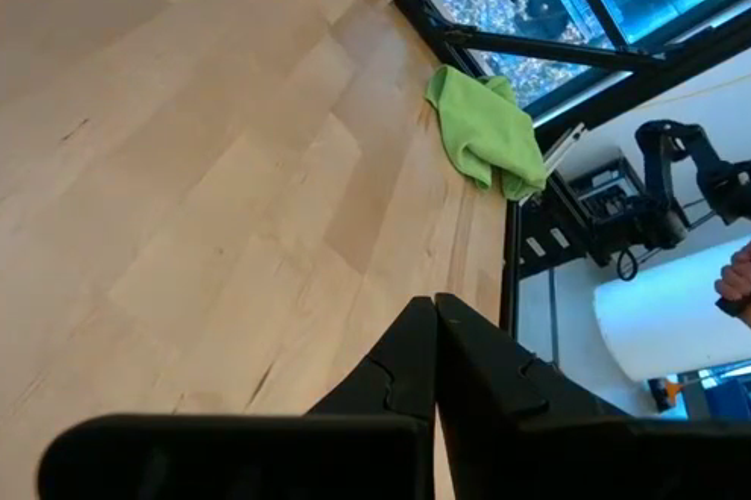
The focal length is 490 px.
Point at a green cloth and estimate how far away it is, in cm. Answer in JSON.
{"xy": [486, 126], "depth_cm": 67.2}
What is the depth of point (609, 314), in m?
3.63
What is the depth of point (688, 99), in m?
3.10
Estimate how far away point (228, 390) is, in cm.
28.2
